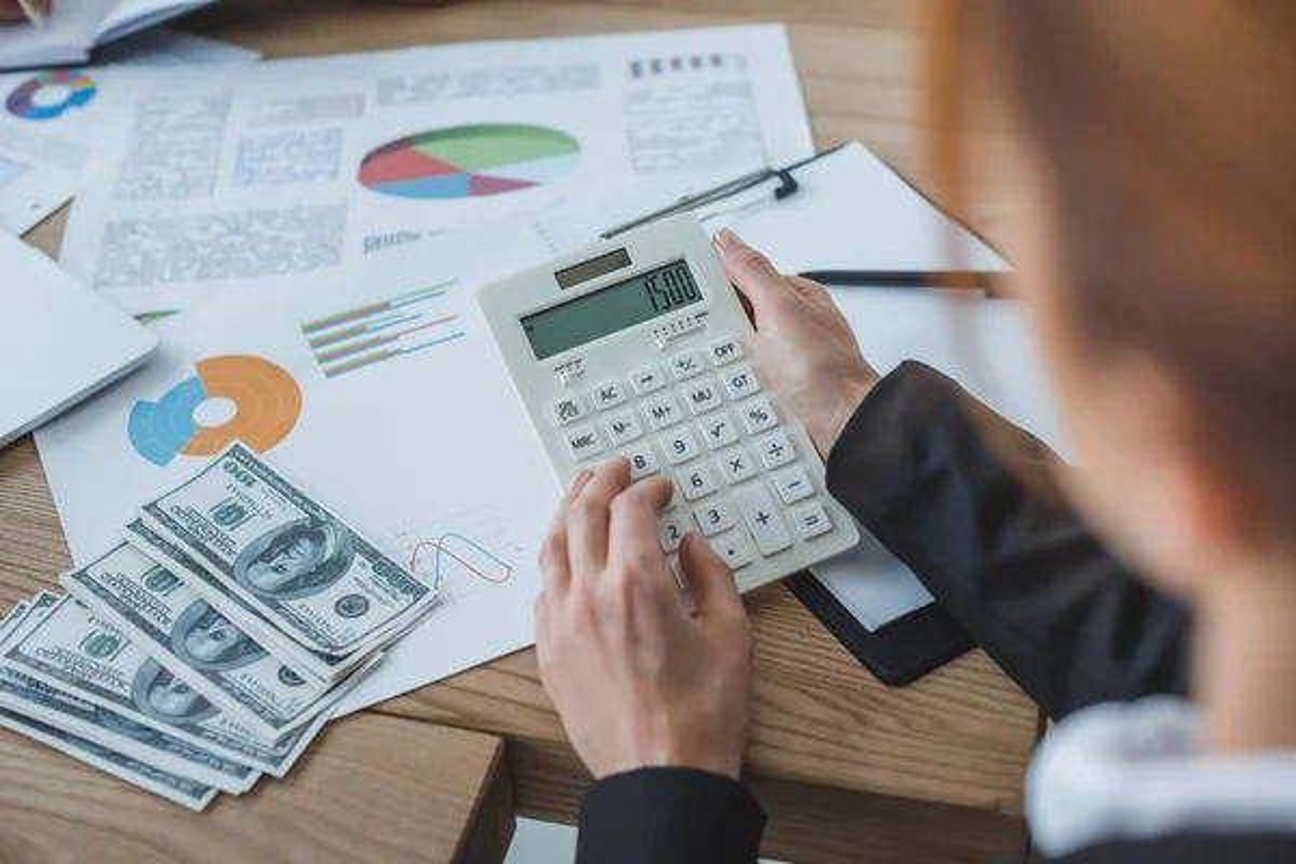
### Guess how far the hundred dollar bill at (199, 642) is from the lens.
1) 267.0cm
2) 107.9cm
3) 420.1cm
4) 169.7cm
2

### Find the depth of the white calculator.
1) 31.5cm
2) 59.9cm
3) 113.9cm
3

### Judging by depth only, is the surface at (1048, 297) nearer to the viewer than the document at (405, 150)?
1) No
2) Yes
2

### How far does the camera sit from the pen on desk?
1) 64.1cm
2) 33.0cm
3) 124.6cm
3

